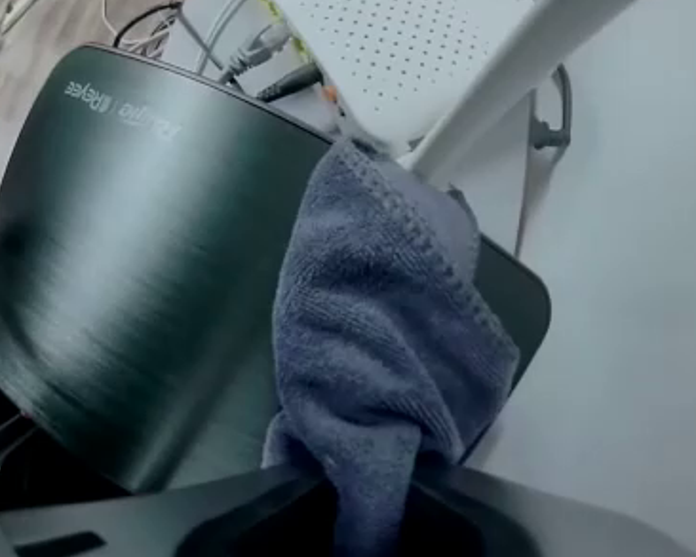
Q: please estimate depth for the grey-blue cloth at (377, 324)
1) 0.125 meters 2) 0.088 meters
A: 2
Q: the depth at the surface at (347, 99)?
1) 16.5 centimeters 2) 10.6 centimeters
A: 2
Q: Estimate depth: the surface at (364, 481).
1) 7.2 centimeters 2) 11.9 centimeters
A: 1
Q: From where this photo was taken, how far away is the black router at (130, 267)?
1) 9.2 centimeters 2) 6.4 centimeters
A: 1
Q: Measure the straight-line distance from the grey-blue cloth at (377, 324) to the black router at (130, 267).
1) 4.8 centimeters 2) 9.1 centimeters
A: 2
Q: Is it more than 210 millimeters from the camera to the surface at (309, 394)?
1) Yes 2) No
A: 2
